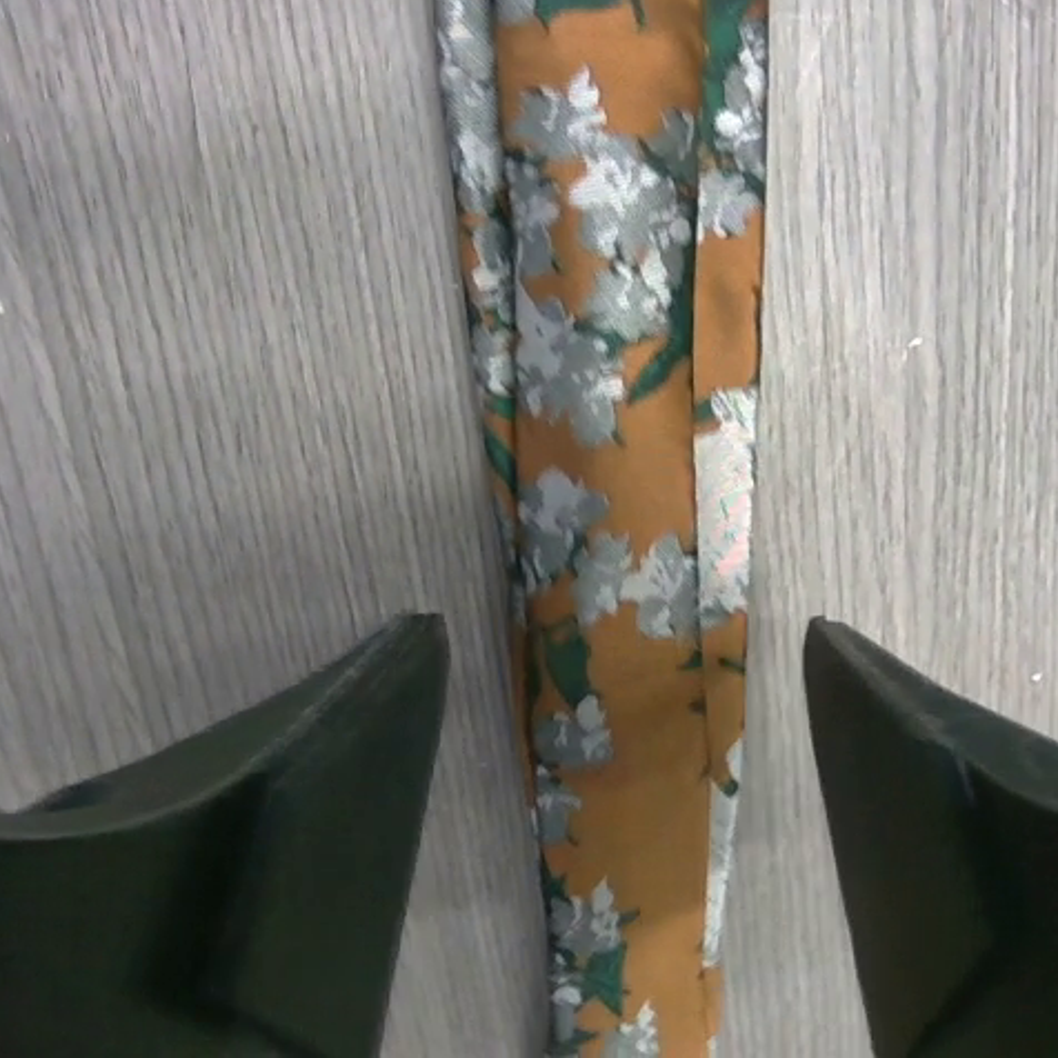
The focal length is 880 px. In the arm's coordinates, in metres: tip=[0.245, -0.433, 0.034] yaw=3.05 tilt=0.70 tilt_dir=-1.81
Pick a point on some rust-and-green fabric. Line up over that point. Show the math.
Rust-and-green fabric: at (603, 112)
Spot straight below the gripper: (621, 633)
Offset right in the picture ≈ -0.003 m
Offset up in the picture ≈ 0.084 m
Picture right, in the arm's axes = (cos(yaw), sin(yaw)) = (cos(3.05), sin(3.05)) = (-0.996, 0.091)
Picture up, in the arm's axes = (-sin(yaw), cos(yaw)) = (-0.091, -0.996)
Move = offset right × picture right + offset up × picture up = -0.003 × (-0.996, 0.091) + 0.084 × (-0.091, -0.996) = (-0.005, -0.084) m
Target = tip + move = (0.245, -0.433) + (-0.005, -0.084) = (0.240, -0.517) m
Distance to move = √((-0.005)² + (-0.084)²) = 0.084 m
Lined up before the move (within 0.02 m)? 0.084 ≥ 0.02, so no
